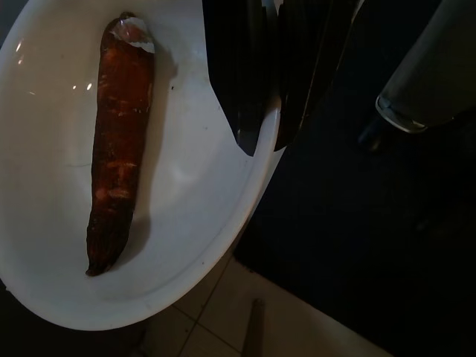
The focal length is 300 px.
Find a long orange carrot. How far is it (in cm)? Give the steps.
Pixel: (115, 149)
Edge pixels: (93, 143), (144, 146)
Apparent size = √((144 - 93)² + (146 - 143)²) = 51 px
Physical size ≈ 2.4 cm
Depth = focal length · physical size / apparent size = 300 · 2.4 / 51 = 14.1 cm
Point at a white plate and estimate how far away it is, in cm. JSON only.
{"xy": [52, 179], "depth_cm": 15.3}
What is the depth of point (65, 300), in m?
0.11
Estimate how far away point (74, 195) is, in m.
0.15
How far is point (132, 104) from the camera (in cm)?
14.3
